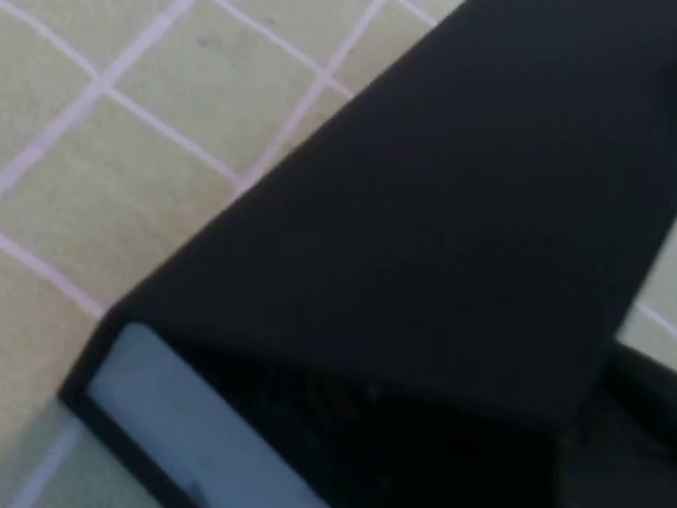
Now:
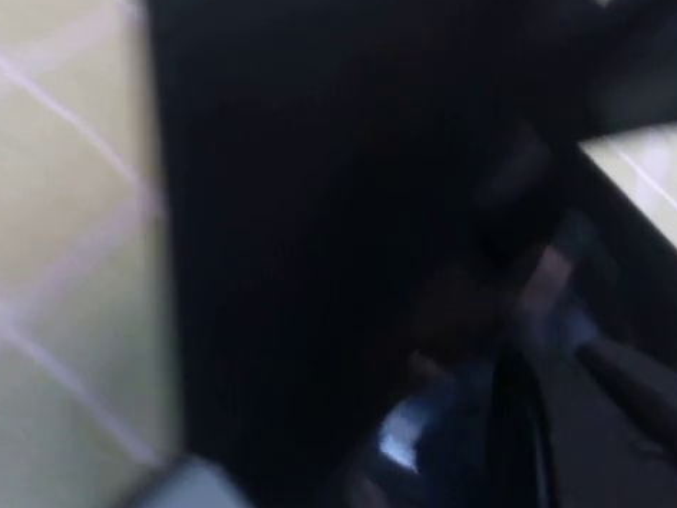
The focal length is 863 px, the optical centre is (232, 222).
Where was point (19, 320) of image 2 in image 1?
out of view
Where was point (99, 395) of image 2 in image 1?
[40, 276]
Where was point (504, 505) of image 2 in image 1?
on the gripper
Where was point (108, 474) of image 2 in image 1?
[55, 347]
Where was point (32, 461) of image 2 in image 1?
out of view
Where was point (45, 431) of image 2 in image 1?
out of view
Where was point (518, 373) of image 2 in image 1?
on the gripper
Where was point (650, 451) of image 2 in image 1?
on the gripper
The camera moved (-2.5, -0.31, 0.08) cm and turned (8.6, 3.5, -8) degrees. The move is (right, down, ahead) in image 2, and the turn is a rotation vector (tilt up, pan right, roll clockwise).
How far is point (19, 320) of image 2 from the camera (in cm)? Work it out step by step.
Same point in image 1: out of view, so can't triangulate
Depth ≈ 15.8 cm
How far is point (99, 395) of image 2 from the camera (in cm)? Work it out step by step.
Same point in image 1: (40, 276)
Lens distortion: small
With the camera's turn undone = (40, 276) rotated by (-8.6, -3.5, 8) degrees = (-35, 378)
Parallax in x = -35 - 99 = -134 px
Pixels from centre = -35 - 232 = -267 px
Depth = (focal length · move right - pixels from centre · move ahead) / parallax = (863 · (-2.5) - (-267) · 0.08) / (-134) = (-2157.5 - (-21.36)) / (-134) = -2136.14 / (-134) = 15.9 cm
